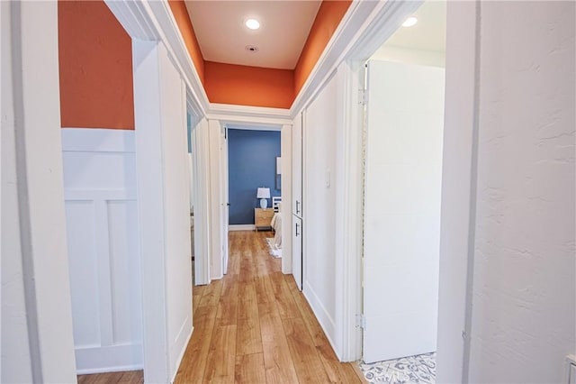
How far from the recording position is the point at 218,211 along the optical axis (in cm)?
300

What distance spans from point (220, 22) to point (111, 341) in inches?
105

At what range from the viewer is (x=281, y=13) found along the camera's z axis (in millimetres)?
2041

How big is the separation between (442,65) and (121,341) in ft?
10.5

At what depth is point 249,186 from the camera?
244 inches

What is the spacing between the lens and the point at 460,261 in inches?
26.9

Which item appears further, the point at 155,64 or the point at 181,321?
the point at 181,321

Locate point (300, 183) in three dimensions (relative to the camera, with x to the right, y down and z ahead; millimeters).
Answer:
(142, -100, 2762)

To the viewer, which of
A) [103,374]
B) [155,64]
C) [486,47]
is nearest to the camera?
[486,47]

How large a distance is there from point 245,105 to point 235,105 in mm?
120

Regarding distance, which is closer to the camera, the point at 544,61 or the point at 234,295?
the point at 544,61

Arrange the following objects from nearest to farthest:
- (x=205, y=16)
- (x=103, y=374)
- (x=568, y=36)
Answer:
(x=568, y=36) < (x=103, y=374) < (x=205, y=16)

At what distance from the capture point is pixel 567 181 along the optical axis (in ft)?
1.54

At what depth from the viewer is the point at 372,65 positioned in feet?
4.97

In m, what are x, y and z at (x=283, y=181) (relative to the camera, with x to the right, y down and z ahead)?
(-0.07, -0.14, 3.15)

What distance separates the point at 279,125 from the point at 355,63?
170 centimetres

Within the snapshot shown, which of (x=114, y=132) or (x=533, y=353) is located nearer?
(x=533, y=353)

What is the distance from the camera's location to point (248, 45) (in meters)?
2.53

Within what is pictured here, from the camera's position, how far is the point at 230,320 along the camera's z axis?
7.05 feet

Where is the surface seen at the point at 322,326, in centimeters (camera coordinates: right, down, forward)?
(30, 115, 202)

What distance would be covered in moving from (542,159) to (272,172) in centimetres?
593

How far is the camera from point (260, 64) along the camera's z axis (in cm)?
294

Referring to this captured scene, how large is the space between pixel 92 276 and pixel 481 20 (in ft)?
7.29
